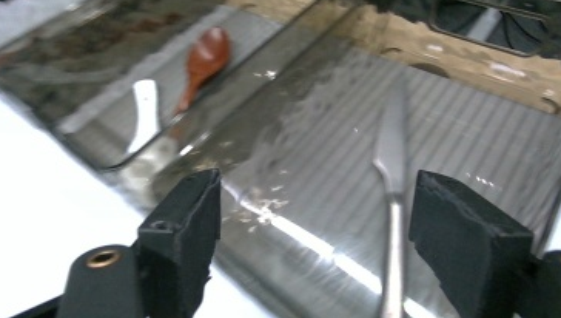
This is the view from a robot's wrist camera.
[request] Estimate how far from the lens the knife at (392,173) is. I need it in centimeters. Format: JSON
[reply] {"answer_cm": 23.7}
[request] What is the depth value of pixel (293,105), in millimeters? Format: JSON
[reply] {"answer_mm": 280}
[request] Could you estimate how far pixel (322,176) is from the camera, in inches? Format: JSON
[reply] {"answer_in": 9.6}
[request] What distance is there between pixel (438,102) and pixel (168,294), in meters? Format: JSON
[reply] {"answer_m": 0.266}
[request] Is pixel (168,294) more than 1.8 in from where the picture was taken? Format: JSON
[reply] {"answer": true}
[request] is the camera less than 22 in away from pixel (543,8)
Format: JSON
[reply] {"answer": true}
